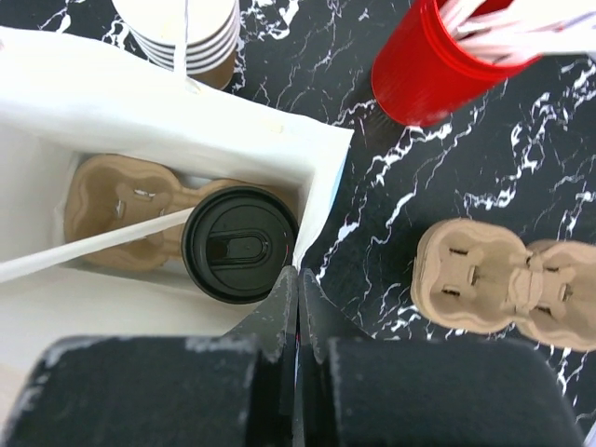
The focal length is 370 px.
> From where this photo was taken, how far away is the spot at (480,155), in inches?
16.7 in.
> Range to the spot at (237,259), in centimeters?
26.6 cm.
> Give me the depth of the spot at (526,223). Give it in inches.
16.9 in.
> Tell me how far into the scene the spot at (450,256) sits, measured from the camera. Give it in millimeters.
389 mm.
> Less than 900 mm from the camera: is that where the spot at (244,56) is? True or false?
True.
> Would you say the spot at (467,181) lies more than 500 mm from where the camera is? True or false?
False.
